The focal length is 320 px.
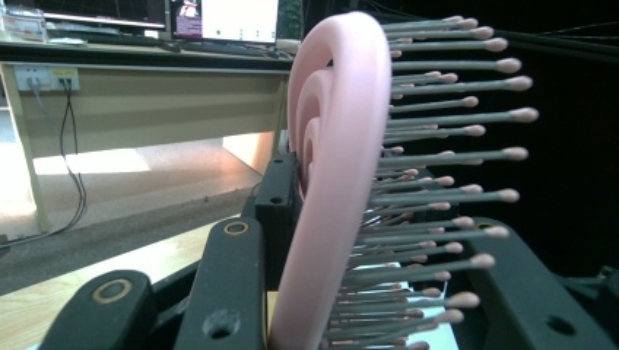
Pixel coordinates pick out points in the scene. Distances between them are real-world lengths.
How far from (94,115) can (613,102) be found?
176.0cm

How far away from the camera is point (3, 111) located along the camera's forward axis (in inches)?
91.97

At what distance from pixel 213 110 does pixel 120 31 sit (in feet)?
1.82

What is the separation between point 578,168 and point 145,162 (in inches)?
82.75

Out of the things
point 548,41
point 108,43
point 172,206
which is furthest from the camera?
point 172,206

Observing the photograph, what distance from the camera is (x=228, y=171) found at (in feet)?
6.75

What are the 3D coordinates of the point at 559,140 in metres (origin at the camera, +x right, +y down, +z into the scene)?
(0.775, -0.106, 0.971)

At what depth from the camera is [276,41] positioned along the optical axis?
2.04m

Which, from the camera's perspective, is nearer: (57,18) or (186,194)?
(57,18)

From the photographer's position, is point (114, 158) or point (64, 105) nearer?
point (64, 105)

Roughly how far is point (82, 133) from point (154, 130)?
27.8cm

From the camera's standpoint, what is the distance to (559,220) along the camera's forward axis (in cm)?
103.0

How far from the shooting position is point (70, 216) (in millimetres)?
1440

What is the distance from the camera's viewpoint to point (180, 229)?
4.938ft

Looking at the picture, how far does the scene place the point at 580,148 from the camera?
94.6 cm

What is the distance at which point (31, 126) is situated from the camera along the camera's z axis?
1.15 metres

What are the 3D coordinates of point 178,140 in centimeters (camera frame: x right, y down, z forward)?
(-64.6, -17.0, 156.5)
